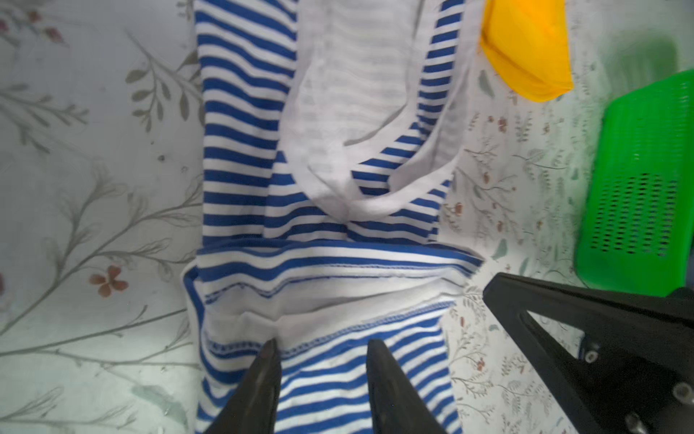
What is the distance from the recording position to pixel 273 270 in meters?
0.117

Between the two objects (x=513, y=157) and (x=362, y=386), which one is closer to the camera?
(x=362, y=386)

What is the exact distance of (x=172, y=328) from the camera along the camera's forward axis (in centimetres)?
11.7

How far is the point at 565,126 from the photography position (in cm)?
33.4

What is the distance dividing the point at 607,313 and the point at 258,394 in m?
0.139

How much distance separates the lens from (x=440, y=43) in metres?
0.180

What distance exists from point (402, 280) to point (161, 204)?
131 mm

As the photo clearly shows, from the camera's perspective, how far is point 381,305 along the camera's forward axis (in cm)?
14.2

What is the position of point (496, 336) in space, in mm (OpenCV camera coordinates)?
(185, 124, 265)

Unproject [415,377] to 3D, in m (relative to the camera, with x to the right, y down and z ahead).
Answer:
(0.063, 0.107, 0.171)

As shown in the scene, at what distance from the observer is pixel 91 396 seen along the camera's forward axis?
0.103 metres

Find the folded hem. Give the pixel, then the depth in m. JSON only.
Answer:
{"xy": [319, 263], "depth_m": 0.124}

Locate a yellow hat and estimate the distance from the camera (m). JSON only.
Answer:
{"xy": [526, 49], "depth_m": 0.242}

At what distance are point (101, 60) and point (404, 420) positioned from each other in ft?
0.529

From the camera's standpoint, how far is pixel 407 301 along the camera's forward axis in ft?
0.491

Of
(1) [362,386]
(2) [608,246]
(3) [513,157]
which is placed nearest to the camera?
(1) [362,386]

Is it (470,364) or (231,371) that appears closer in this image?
(231,371)

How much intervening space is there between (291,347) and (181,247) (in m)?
0.070

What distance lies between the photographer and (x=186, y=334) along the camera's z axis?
0.120 meters
